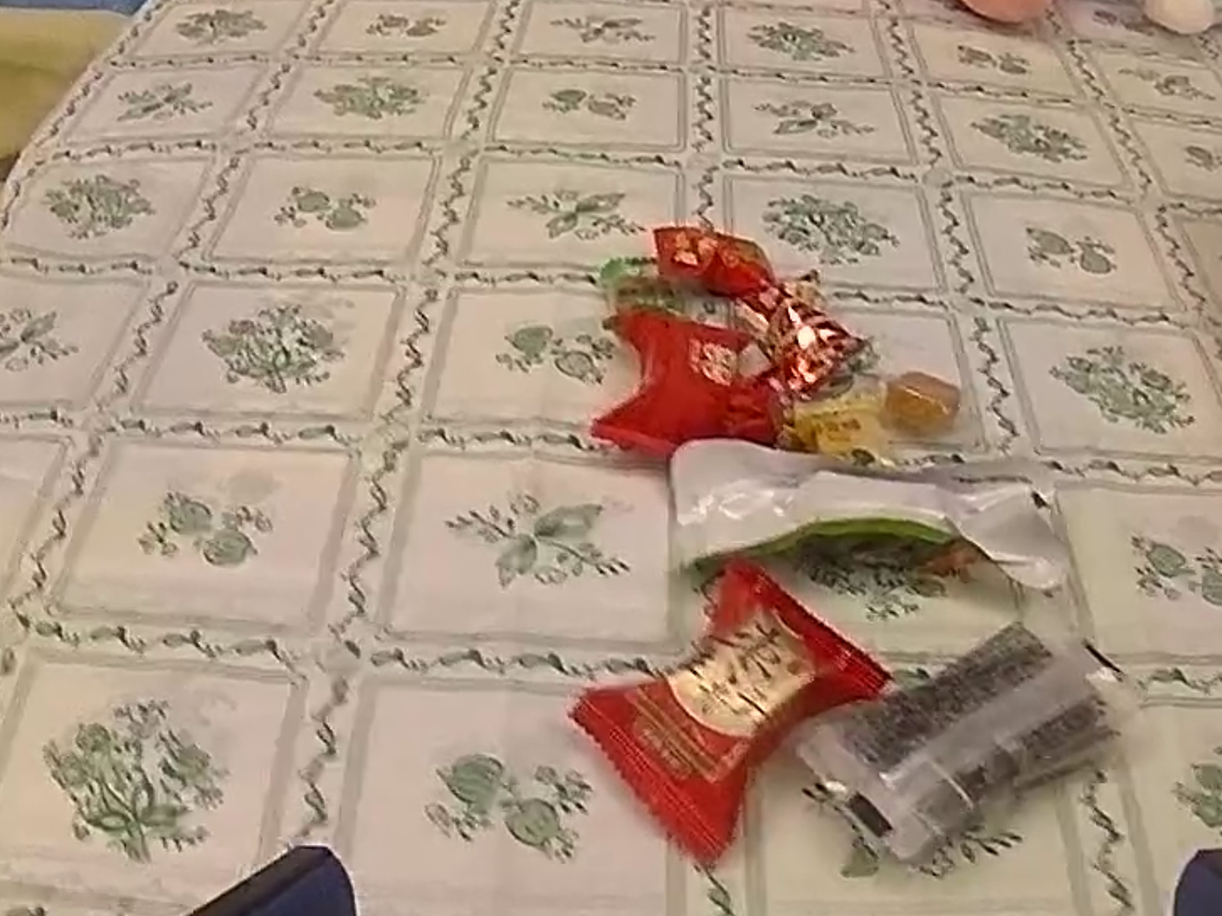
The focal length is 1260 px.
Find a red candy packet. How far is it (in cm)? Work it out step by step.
Position in the image: (691, 733)
Endpoints: (634, 792), (809, 613)
Apparent span = √((809 − 634)² + (792 − 613)²) = 250 px
Actual span ≈ 6.5 cm
Distance from the camera = focal length × actual span / apparent span = 1260 × 6.5 / 250 = 32.8 cm
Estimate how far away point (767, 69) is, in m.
0.585
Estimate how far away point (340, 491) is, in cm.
37.3
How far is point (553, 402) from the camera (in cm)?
41.0
